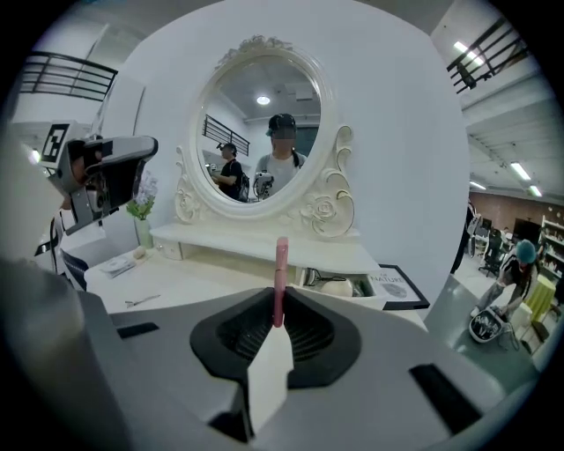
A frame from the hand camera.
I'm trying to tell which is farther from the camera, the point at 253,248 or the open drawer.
The more distant is the point at 253,248.
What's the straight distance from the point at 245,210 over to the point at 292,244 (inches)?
6.9 inches or so.
